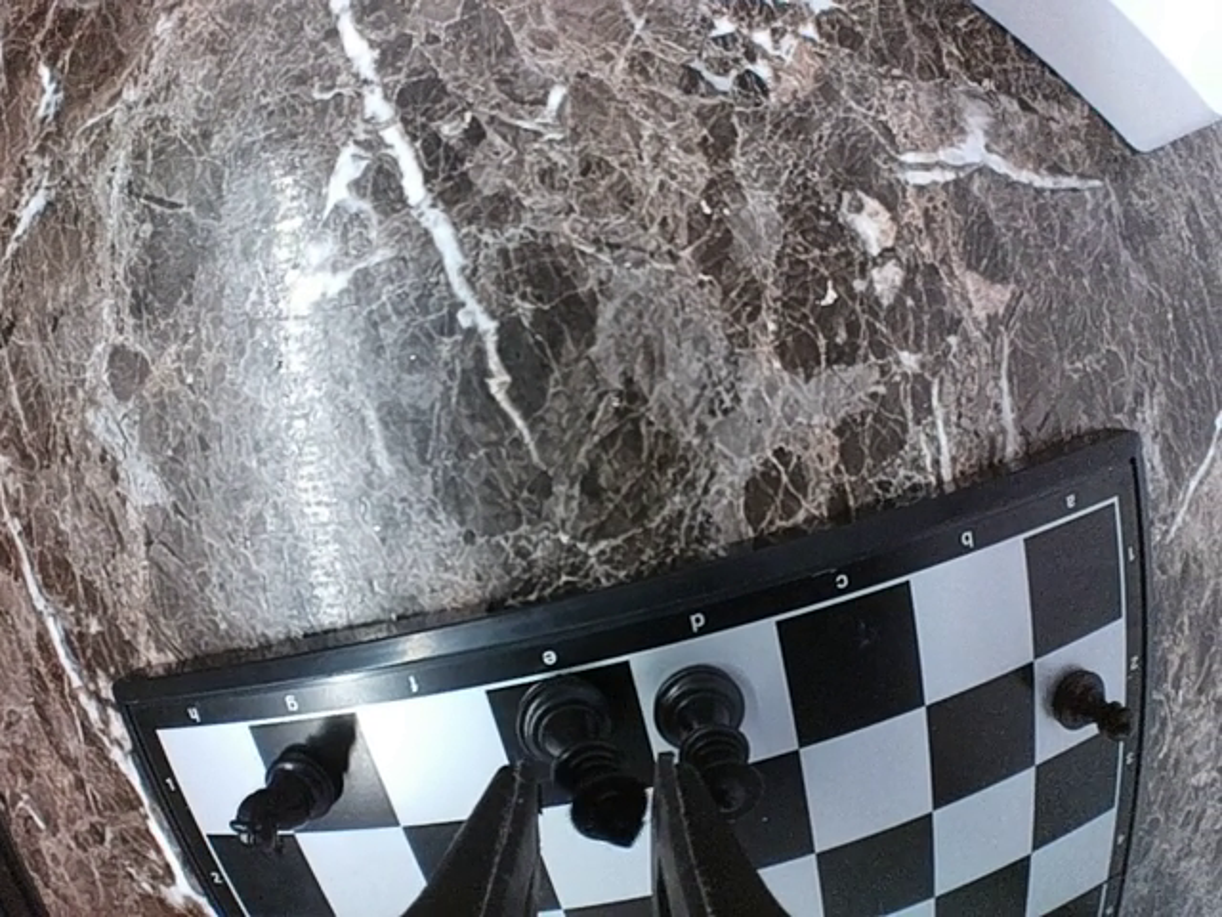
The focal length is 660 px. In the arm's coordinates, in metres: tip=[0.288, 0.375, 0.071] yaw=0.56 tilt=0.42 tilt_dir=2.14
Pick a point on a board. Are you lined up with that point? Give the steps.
Board: at (480, 648)
Going straight down, the gripper lands at: (595, 792)
Offset right in the image: about -0.024 m
Offset up in the image: about 0.012 m
Image right, in the arm's axes = (cos(yaw), sin(yaw)) = (cos(0.56), sin(0.56)) = (0.847, 0.531)
Image up, in the arm's axes = (-sin(yaw), cos(yaw)) = (-0.531, 0.847)
Move = offset right * image right + offset up * image up = -0.024 * (0.847, 0.531) + 0.012 * (-0.531, 0.847) = (-0.027, -0.003) m
Target = tip + move = (0.288, 0.375) + (-0.027, -0.003) = (0.261, 0.372) m
Length of the move = sqrt((-0.027)^2 + (-0.003)^2) = 0.027 m
Lined up (within 0.02 m)? 0.027 >= 0.02, so no
